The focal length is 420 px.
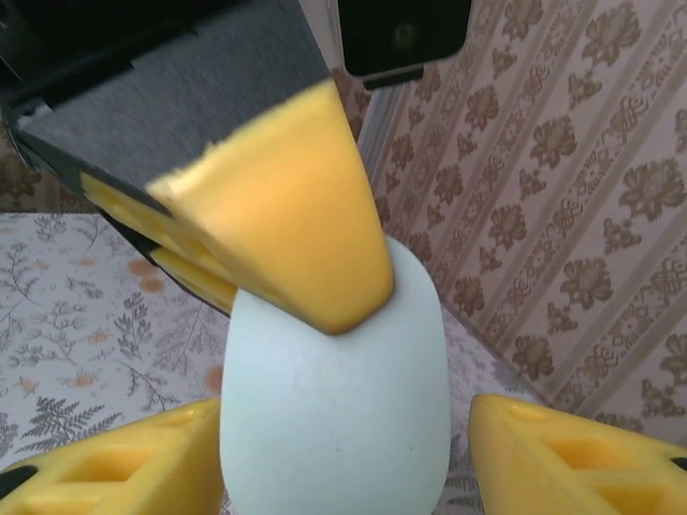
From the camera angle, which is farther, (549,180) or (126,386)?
(549,180)

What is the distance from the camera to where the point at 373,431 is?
0.228 feet

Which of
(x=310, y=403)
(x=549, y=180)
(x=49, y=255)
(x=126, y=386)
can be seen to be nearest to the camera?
(x=310, y=403)

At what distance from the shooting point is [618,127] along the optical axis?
0.505 meters

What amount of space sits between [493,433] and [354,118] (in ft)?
2.711

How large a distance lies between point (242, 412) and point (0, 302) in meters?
0.517

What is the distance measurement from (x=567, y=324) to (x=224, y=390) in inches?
23.38

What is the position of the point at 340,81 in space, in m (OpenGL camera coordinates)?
(-0.011, 0.331, -0.784)

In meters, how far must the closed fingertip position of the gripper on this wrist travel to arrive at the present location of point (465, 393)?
0.486

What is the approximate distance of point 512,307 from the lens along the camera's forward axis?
637mm

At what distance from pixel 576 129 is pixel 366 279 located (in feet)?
1.934

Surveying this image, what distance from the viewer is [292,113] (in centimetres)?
6.8

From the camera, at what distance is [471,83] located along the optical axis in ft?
2.255

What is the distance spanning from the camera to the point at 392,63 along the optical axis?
0.440 ft

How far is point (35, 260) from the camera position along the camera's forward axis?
0.513 meters

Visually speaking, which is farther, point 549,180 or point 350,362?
point 549,180

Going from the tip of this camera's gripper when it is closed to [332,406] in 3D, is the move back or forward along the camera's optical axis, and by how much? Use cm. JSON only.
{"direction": "back", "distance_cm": 2.3}

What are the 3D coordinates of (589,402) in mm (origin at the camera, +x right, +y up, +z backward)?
(318, -191, -543)

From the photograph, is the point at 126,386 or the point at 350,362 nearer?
the point at 350,362

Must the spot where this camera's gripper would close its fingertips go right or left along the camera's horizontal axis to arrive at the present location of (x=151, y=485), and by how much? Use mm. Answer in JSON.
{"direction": "left", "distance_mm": 29}

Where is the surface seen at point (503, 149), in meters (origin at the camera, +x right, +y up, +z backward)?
(0.241, 0.165, -0.640)

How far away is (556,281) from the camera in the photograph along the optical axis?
1.893 ft

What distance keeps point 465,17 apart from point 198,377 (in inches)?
16.41

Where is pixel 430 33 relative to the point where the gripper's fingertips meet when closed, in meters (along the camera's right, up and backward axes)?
(0.025, 0.104, -0.034)

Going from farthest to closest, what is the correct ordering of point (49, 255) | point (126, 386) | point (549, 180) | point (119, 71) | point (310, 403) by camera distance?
point (549, 180)
point (49, 255)
point (126, 386)
point (119, 71)
point (310, 403)

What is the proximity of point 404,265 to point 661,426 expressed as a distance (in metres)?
0.565

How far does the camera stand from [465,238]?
0.710 m
